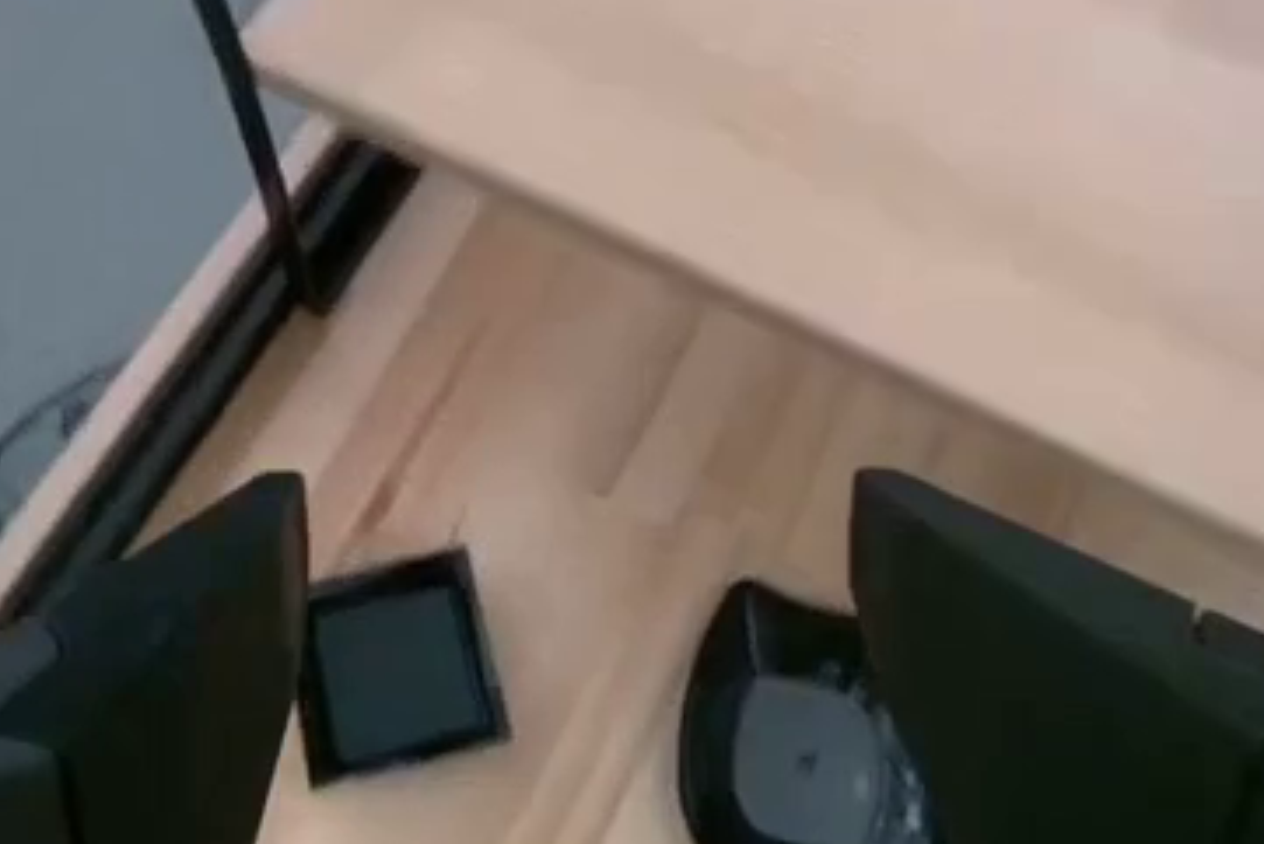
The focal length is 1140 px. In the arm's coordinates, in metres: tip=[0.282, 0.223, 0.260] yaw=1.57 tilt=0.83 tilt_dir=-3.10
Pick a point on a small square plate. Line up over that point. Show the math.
Small square plate: at (397, 663)
Spot straight below the gripper: (570, 801)
Offset right in the picture ≈ -0.054 m
Offset up in the picture ≈ 0.041 m
Picture right, in the arm's axes = (cos(yaw), sin(yaw)) = (cos(1.57), sin(1.57)) = (0.001, 1.000)
Picture up, in the arm's axes = (-sin(yaw), cos(yaw)) = (-1.000, 0.001)
Move = offset right × picture right + offset up × picture up = -0.054 × (0.001, 1.000) + 0.041 × (-1.000, 0.001) = (-0.041, -0.054) m
New position = tip + move = (0.282, 0.223) + (-0.041, -0.054) = (0.241, 0.169) m
Length of the move = √((-0.041)² + (-0.054)²) = 0.068 m
Already lined up (within 0.02 m)? 0.068 ≥ 0.02, so no
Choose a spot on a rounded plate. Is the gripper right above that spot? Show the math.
Rounded plate: at (810, 758)
Spot straight below the gripper: (570, 801)
Offset right in the picture ≈ 0.070 m
Offset up in the picture ≈ 0.009 m
Picture right, in the arm's axes = (cos(yaw), sin(yaw)) = (cos(1.57), sin(1.57)) = (0.001, 1.000)
Picture up, in the arm's axes = (-sin(yaw), cos(yaw)) = (-1.000, 0.001)
Move = offset right × picture right + offset up × picture up = 0.070 × (0.001, 1.000) + 0.009 × (-1.000, 0.001) = (-0.009, 0.070) m
New position = tip + move = (0.282, 0.223) + (-0.009, 0.070) = (0.273, 0.293) m
Length of the move = √((-0.009)² + 0.070²) = 0.071 m
Lined up (within 0.02 m)? 0.071 ≥ 0.02, so no
